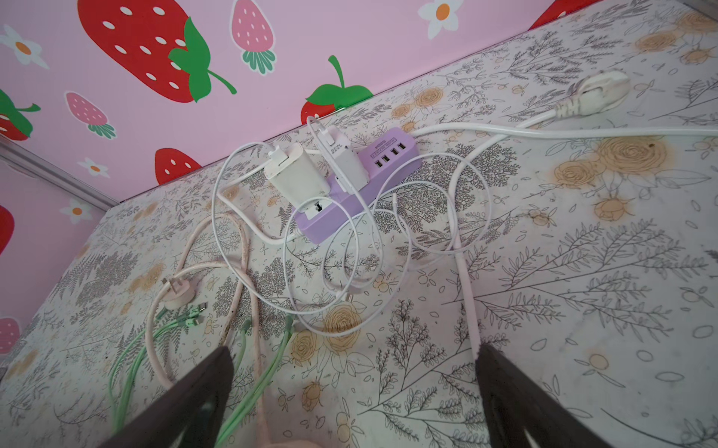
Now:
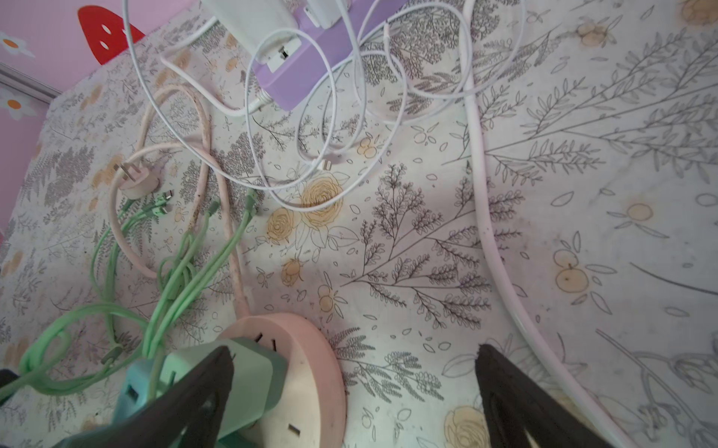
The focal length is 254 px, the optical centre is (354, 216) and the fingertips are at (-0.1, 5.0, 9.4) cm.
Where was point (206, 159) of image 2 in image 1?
[243, 279]
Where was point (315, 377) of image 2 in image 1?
out of view
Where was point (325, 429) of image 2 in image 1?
out of view
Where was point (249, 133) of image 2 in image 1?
[283, 260]
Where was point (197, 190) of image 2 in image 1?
[231, 306]
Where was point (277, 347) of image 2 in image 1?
out of view
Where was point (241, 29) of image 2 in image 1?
[289, 192]
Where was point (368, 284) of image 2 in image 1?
[383, 414]
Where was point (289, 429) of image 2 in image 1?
out of view
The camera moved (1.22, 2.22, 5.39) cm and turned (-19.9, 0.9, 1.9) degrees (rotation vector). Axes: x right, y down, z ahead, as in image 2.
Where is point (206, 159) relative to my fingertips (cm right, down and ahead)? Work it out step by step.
Match in image 1: (243, 279)
Lens distortion: small
Without the rotation = (243, 279) rotated by (19.9, -0.9, -1.9) degrees = (242, 193)
Parallax in x = 242 - 206 = 36 px
Pixels from centre = 242 - 354 = -112 px
Depth = (focal length * move right - pixels from centre * move ahead) / parallax = (254 * 1.22 - (-112) * 5.39) / 36 = (309.88 - (-603.68)) / 36 = 913.56 / 36 = 25.4 cm
Right of the camera ~ -14.8 cm
Down from the camera ~ -5.3 cm
From the fingertips = (right, down, depth) - fingertips = (-14.8, -5.3, 25.4) - (-0.1, 5.0, 9.4) = (-14.7, -10.3, 16.0) cm
Between the fingers? no
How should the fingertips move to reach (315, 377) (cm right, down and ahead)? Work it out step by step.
Match in image 1: out of view, so can't triangulate
Depth by eye ~ 13.6 cm
Right of the camera ~ -2.1 cm
Down from the camera ~ 8.1 cm
From the fingertips = (right, down, depth) - fingertips = (-2.1, 8.1, 13.6) - (-0.1, 5.0, 9.4) = (-2.0, 3.1, 4.2) cm
Between the fingers? no
